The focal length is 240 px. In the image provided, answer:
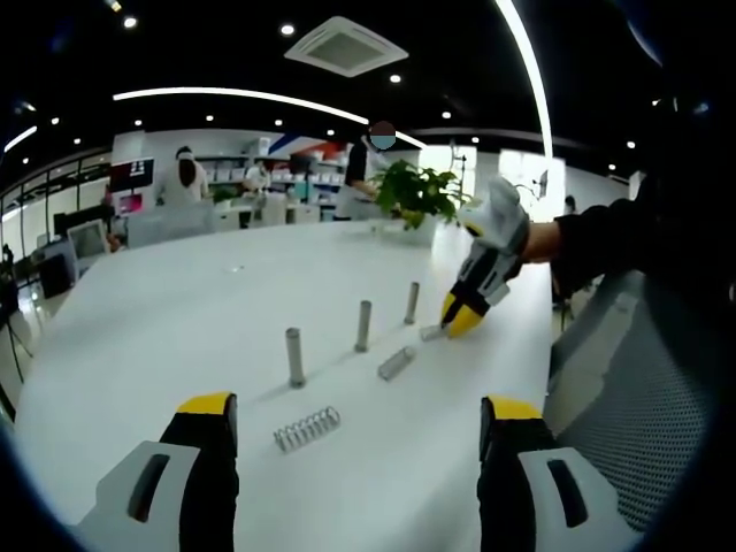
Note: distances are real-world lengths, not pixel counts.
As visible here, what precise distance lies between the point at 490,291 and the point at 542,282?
53.6cm

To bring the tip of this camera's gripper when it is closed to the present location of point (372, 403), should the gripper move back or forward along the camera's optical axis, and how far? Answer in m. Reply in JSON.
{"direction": "forward", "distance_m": 0.081}

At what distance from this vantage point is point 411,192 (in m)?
0.82

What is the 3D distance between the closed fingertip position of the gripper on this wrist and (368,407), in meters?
0.09

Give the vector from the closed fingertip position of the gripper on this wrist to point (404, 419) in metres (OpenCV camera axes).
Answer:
(0.029, 0.054, 0.064)

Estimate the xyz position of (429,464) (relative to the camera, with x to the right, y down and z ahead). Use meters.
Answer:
(0.046, 0.129, 0.136)

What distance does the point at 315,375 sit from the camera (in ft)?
0.73

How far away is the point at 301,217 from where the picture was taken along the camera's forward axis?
125.76 inches

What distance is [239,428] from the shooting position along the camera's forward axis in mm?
147

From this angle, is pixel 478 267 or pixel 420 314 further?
pixel 420 314

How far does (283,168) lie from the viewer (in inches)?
158.41

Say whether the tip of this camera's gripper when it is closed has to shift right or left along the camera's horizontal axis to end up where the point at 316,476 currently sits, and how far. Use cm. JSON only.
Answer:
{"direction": "left", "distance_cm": 3.6}

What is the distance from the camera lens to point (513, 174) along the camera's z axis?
3683mm

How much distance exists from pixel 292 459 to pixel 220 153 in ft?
16.47

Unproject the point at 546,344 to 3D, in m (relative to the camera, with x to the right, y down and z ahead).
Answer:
(0.281, 0.093, 0.293)

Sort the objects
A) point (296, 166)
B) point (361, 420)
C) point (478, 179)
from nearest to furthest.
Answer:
point (361, 420) → point (296, 166) → point (478, 179)

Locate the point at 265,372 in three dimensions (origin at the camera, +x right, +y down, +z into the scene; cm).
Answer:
(-10.0, 8.7, 21.7)

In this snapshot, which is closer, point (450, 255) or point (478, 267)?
point (478, 267)

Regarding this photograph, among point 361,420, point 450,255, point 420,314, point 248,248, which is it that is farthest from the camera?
point 450,255

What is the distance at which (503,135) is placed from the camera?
3.36 m

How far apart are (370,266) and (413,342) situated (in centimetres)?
33.0

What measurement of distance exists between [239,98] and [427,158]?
4.13 meters

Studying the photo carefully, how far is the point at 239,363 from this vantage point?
0.723 ft

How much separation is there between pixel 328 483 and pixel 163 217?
1216 mm

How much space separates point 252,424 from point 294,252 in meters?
0.57

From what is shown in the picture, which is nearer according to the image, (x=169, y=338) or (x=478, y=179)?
(x=169, y=338)

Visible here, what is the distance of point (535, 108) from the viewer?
2.29 metres
